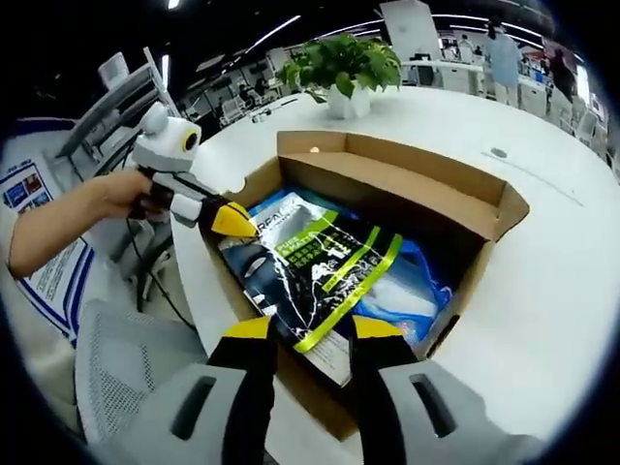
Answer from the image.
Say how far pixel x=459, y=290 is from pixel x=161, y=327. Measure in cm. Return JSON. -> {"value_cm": 33}
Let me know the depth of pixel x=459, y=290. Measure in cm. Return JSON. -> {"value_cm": 11}
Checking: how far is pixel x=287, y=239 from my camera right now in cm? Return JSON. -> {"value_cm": 20}
